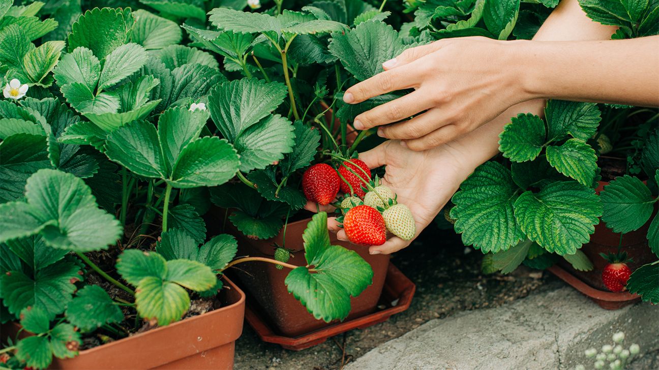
Q: Give me the depth of the spot at column 411, row 167.
A: 350 mm B: 551 mm C: 866 mm
A: C
Q: How far from the camera would you say the strawberry cluster at pixel column 360, row 202 is?
A: 801 mm B: 6722 mm C: 1628 mm D: 3308 mm
A: A
Q: What's the camera's distance to the red strawberry at pixel column 365, row 225?
A: 749 mm B: 487 mm C: 1153 mm D: 1774 mm
A: A
Q: What distance separates the spot at column 479, row 308 from the camera?
A: 346 mm B: 970 mm C: 206 mm D: 579 mm
A: B
Q: Does the camera see the spot at column 368, row 191 from a shorter distance than the spot at column 53, row 275?
A: No B: Yes
A: A
